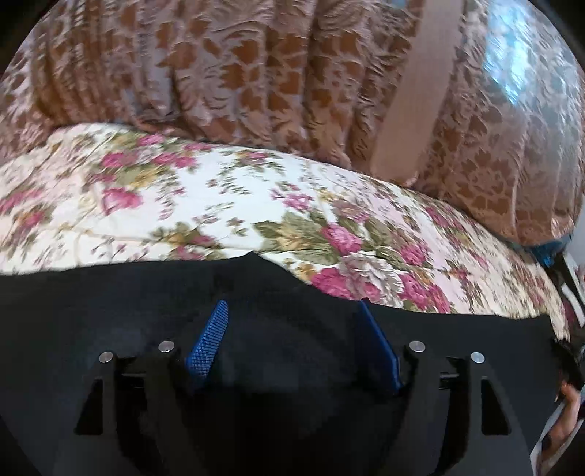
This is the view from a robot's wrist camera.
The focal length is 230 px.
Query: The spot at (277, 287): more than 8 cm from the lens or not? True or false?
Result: True
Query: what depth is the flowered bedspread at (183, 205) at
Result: The flowered bedspread at (183, 205) sits about 21.0 cm away.
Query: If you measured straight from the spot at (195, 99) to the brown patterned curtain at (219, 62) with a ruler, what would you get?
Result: Straight line: 8.0 cm.
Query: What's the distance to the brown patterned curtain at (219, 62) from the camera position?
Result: The camera is 26.6 cm from the brown patterned curtain at (219, 62).
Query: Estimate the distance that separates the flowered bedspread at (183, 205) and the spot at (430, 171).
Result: Just about 54.7 cm.
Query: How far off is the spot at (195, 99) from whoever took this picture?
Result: Close to 30.9 cm.
